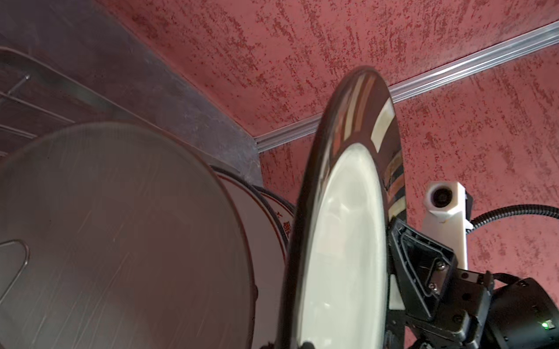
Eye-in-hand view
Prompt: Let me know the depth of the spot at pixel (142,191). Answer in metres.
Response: 0.184

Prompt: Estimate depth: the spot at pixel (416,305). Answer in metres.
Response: 0.228

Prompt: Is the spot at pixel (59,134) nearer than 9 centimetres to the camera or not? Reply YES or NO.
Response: NO

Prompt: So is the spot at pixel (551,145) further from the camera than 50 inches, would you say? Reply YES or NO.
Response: NO

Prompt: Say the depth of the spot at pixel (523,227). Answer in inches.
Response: 25.0

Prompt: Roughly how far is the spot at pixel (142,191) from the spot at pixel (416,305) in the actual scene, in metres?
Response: 0.216

